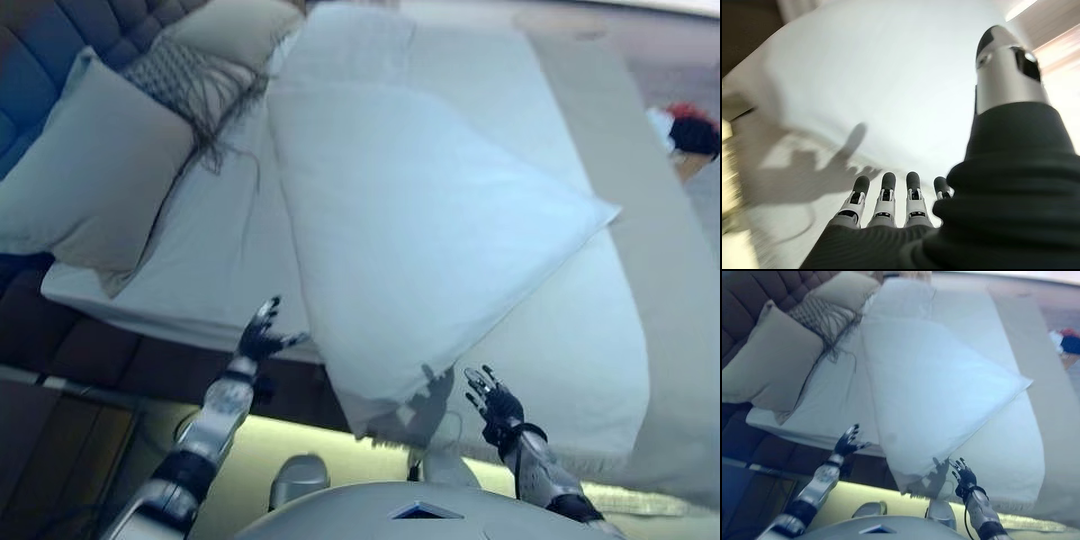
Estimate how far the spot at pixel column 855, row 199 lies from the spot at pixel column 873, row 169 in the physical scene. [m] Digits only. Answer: 0.160
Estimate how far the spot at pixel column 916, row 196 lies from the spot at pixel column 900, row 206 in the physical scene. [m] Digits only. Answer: 0.152
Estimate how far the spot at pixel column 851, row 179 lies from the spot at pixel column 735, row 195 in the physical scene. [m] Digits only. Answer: 0.200
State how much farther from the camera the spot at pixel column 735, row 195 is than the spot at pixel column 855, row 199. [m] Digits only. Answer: 0.165
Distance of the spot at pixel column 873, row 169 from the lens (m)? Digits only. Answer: 0.283
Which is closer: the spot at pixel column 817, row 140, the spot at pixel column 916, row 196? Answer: spot at pixel column 916, row 196
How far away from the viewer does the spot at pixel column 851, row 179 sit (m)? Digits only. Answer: 0.279
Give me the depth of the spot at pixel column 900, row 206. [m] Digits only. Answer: 0.264
